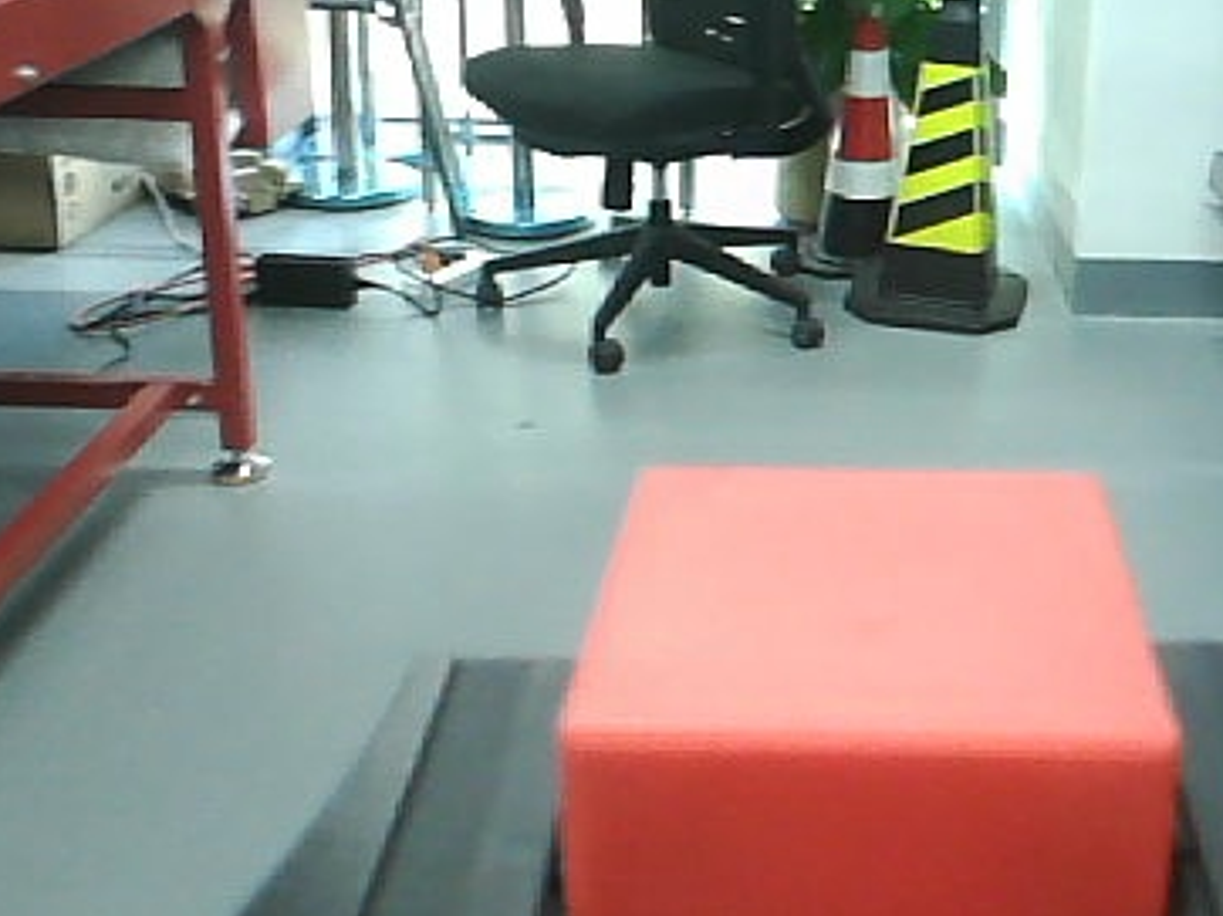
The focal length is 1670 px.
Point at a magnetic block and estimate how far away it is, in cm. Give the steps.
Location: (869, 748)
Edges: (565, 819), (1174, 819)
Apparent size = 1174 − 565 = 609 px
Real size ≈ 3.0 cm
Distance = focal length × real size / apparent size = 1670 × 3.0 / 609 = 8.2 cm
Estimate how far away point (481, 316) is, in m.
3.048
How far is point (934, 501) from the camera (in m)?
0.103
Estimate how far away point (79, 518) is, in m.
2.285
